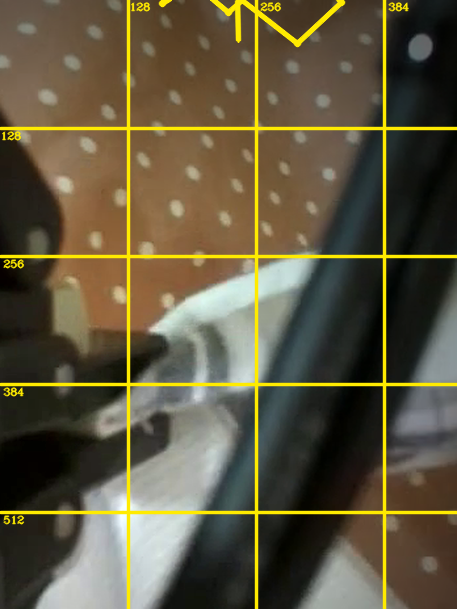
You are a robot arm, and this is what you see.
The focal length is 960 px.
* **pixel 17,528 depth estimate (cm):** 12.0
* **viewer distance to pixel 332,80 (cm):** 31.7
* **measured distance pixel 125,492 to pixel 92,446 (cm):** 5.3
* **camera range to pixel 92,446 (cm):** 14.6
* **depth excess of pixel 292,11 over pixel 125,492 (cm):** 12.3
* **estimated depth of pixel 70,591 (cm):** 19.3
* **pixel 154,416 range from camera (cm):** 16.6
